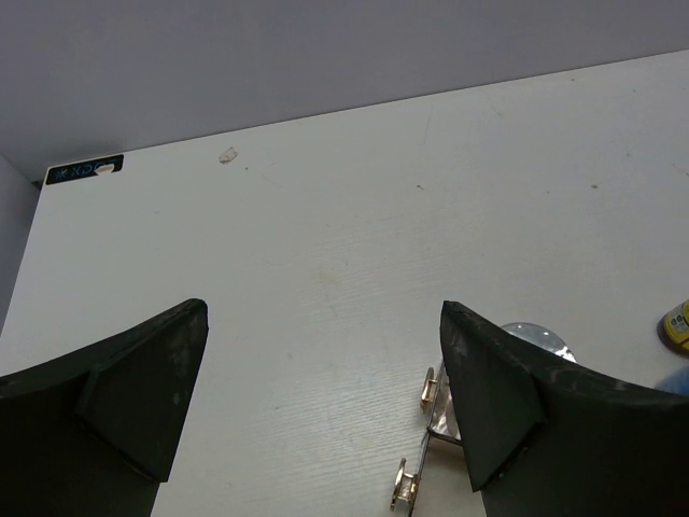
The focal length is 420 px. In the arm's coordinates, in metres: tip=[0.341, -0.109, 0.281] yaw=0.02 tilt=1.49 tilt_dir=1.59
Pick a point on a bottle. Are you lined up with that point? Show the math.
Bottle: at (673, 327)
Where the gripper would land if lowered straight down: (350, 455)
Error right in the image ≈ 0.296 m
Error up in the image ≈ 0.098 m
Image right, in the arm's axes = (cos(yaw), sin(yaw)) = (cos(0.02), sin(0.02)) = (1.000, 0.020)
Image up, in the arm's axes = (-sin(yaw), cos(yaw)) = (-0.020, 1.000)
Move = error right * image right + error up * image up = 0.296 * (1.000, 0.020) + 0.098 * (-0.020, 1.000) = (0.294, 0.104) m
Goal = tip + move = (0.341, -0.109) + (0.294, 0.104) = (0.635, -0.005) m
Distance to move = sqrt(0.294^2 + 0.104^2) = 0.312 m
Lined up (within 0.02 m)? 0.312 >= 0.02, so no
